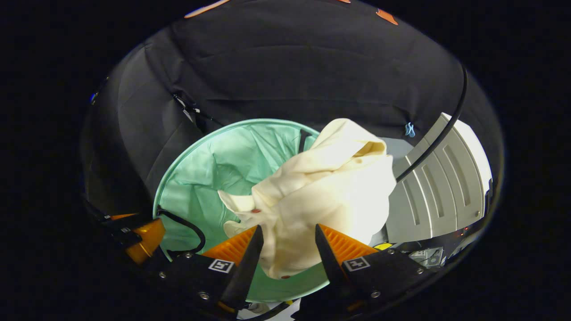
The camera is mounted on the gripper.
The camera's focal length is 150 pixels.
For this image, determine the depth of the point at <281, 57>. The camera is 45.0 centimetres from the point at <281, 57>.
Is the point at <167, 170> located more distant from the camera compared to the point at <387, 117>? nope
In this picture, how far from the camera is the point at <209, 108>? 66.0 centimetres.
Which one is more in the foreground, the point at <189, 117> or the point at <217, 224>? The point at <217, 224> is the nearer one.
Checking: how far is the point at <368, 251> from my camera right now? It's roughly 7.4 centimetres from the lens.
